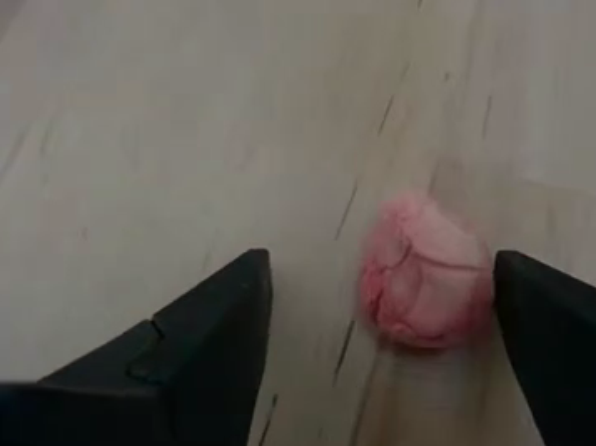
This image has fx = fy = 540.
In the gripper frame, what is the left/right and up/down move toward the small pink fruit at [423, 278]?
right: 0.6 centimetres; up: 0.5 centimetres
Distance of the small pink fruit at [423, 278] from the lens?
10.0 centimetres
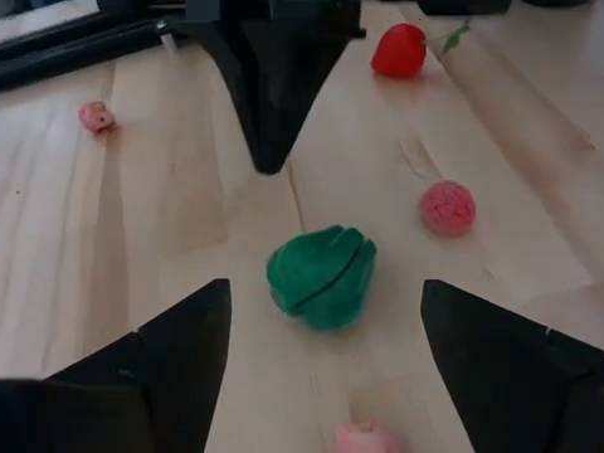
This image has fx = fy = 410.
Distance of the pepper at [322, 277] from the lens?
18.4 centimetres
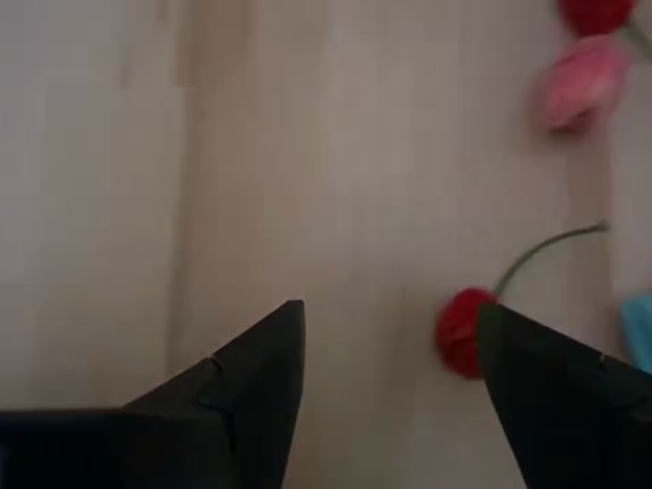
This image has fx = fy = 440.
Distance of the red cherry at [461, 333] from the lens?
12.4 centimetres
